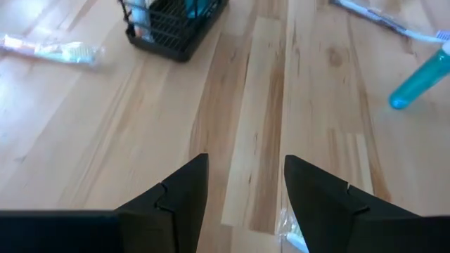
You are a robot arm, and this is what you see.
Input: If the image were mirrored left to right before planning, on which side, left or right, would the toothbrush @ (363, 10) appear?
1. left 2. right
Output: 1
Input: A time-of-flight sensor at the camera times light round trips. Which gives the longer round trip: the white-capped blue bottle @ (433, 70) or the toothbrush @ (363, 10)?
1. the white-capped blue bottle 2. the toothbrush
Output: 2
